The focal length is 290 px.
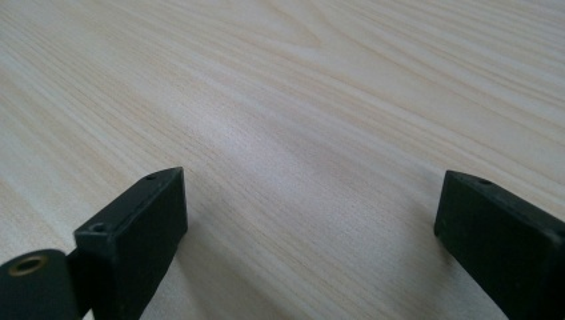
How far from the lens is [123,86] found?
0.433 feet

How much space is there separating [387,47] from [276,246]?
0.111 metres

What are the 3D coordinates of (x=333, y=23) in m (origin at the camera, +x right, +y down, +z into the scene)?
(0.027, -0.072, 0.153)

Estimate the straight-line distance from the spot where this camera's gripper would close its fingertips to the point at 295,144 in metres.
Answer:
0.014

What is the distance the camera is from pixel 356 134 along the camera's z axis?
0.395 feet

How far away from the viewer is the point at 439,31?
149 millimetres

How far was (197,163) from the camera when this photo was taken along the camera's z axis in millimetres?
114

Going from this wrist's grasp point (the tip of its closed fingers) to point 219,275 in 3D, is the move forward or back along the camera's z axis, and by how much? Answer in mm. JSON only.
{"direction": "back", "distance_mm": 17}

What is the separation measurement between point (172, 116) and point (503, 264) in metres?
0.121

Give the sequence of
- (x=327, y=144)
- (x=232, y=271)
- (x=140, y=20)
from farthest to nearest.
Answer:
(x=140, y=20) → (x=327, y=144) → (x=232, y=271)

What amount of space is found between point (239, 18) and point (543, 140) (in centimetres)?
15.2

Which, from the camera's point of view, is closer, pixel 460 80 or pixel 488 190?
pixel 488 190

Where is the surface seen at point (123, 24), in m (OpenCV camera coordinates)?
(-0.084, -0.071, 0.152)

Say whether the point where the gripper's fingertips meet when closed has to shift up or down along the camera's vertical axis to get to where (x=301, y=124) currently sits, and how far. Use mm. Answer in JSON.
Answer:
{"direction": "up", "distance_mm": 21}

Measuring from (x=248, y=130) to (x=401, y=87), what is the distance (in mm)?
73

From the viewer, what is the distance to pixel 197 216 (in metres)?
0.104

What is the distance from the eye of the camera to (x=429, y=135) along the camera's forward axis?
12.0 cm

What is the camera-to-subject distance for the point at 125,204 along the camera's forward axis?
0.209 ft

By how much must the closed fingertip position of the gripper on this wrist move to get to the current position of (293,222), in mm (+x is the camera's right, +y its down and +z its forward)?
(-5, 16, -9)

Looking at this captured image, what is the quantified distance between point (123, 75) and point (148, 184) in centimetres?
8.7

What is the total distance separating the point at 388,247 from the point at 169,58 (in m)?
0.128

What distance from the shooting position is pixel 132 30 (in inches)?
5.89

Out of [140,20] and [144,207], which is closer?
[144,207]

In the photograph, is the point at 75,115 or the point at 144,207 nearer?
the point at 144,207

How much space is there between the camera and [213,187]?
109 millimetres

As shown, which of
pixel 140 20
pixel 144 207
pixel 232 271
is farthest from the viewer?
pixel 140 20

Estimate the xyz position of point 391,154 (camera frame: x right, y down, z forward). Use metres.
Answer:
(0.044, -0.002, 0.116)
